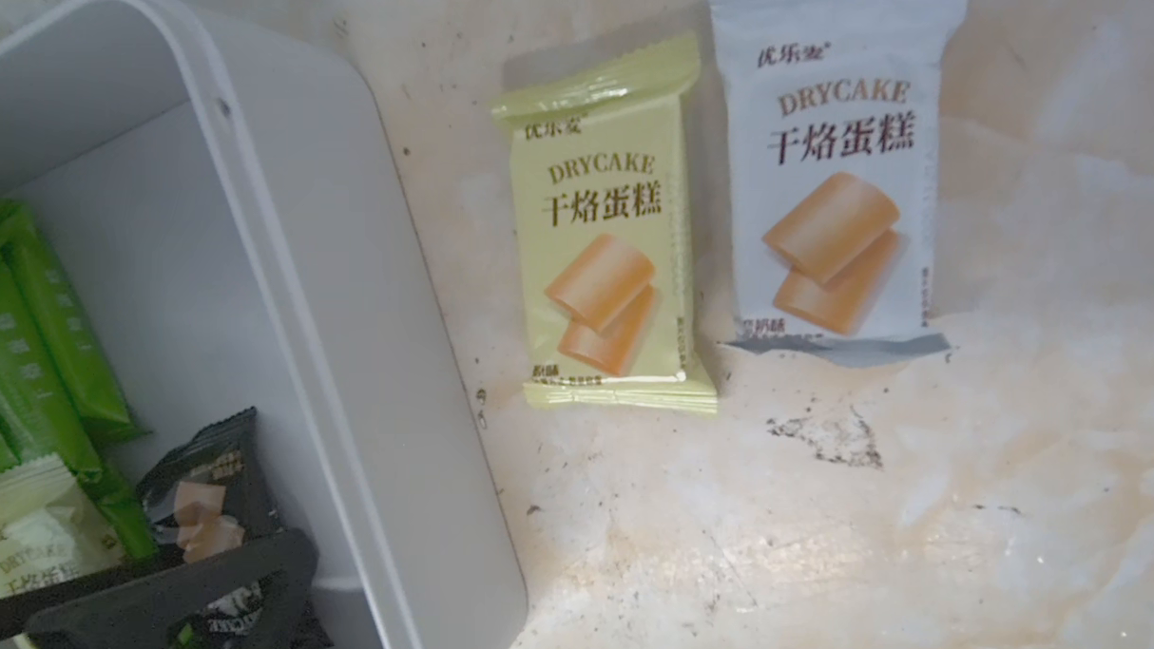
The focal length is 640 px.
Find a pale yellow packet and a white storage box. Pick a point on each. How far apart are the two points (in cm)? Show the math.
Pale yellow packet: pixel (607, 227), depth ≈ 15.9 cm
White storage box: pixel (294, 260), depth ≈ 14.2 cm
Difference in the image plane ≈ 7.0 cm
Depth difference = 15.9 - 14.2 = 1.7 cm
Distance = √(difference in the image plane² + depth difference²) = √(7.0² + 1.7²) = 7.2 cm
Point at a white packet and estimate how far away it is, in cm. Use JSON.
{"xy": [836, 151], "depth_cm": 14.2}
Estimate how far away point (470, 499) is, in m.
0.187
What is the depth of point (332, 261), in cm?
15.4
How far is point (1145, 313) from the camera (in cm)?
14.5
